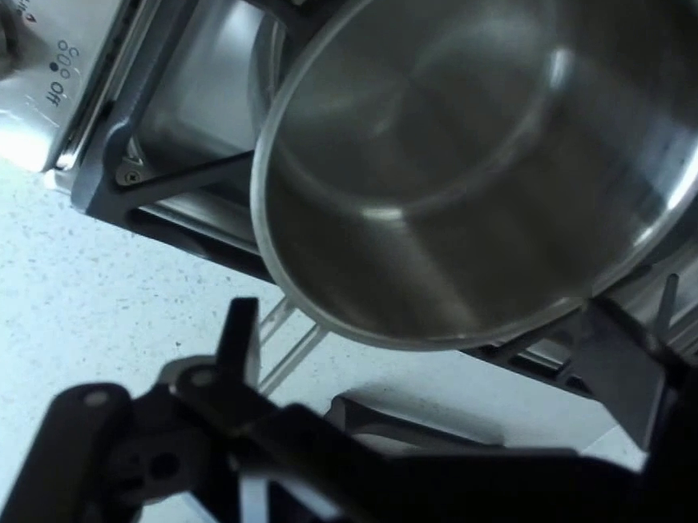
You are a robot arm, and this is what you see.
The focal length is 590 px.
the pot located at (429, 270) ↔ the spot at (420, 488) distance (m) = 0.233
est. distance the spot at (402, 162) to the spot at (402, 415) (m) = 0.294
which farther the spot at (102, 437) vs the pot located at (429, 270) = pot located at (429, 270)
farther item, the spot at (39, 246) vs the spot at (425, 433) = spot at (425, 433)
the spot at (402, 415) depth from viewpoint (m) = 0.544
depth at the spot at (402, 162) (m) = 0.324
